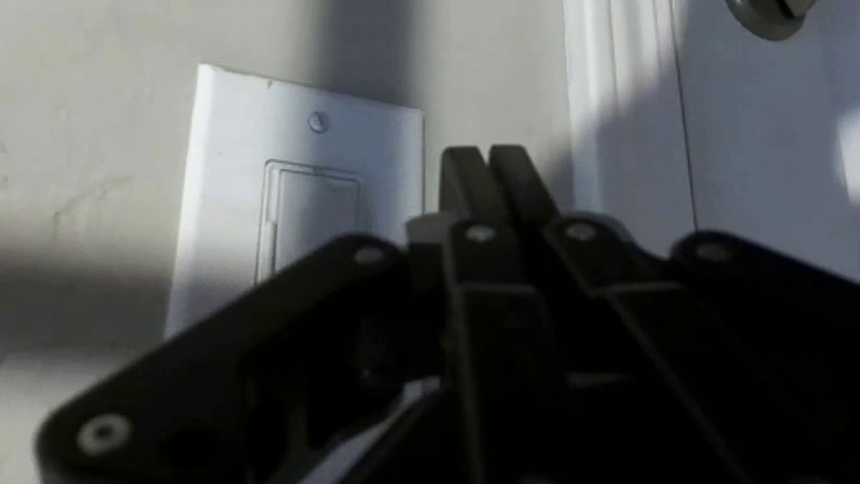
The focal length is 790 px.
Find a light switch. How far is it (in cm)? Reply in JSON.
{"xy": [307, 204], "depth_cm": 25.6}
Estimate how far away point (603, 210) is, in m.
0.301
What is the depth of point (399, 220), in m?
0.268
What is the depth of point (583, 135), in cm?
31.2
